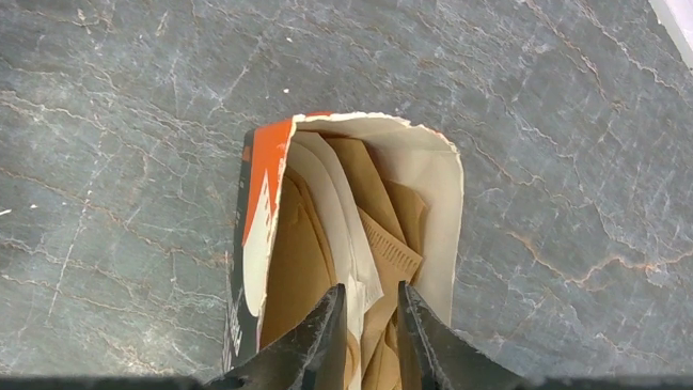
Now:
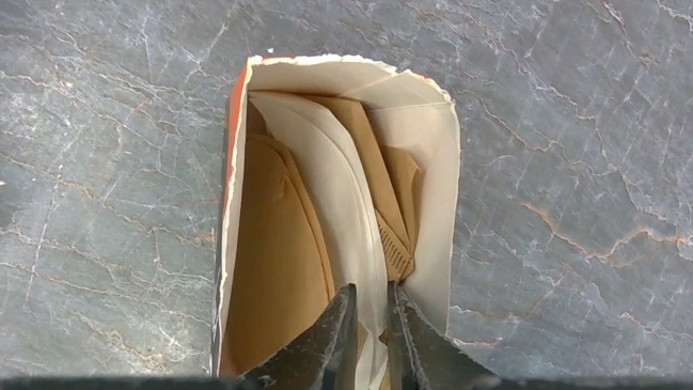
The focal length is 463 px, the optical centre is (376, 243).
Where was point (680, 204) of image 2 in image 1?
[648, 235]
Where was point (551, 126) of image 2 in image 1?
[534, 163]
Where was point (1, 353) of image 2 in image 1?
[21, 366]
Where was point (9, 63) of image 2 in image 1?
[49, 97]
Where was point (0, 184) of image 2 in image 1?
[32, 207]
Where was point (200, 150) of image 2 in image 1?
[218, 178]
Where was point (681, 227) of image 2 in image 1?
[649, 255]
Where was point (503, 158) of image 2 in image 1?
[491, 191]
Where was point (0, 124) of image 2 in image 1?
[36, 152]
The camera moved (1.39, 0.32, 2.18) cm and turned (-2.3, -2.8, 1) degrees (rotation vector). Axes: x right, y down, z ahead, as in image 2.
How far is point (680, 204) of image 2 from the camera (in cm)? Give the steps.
In image 1: (648, 235)
Lens distortion: small
Corrected for the turn = (648, 235) rotated by (2.3, 2.8, -1) degrees = (680, 211)
Disparity in y = 211 − 204 = 7 px, too small to triangulate
Depth by eye ≈ 32.2 cm
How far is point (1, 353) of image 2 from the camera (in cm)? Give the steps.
In image 1: (21, 366)
Lens distortion: small
Corrected for the turn = (21, 366) rotated by (2.3, 2.8, -1) degrees = (61, 348)
Disparity in x = 61 − 1 = 60 px
Pixels from centre = 61 − 376 = -315 px
Depth = (focal length × move right − pixels from centre × move ahead) ÷ disparity = (463 × 1.39 − (-315) × 2.18) ÷ 60 = (643.57 − (-686.7)) ÷ 60 = 1330.27 ÷ 60 = 22.2 cm
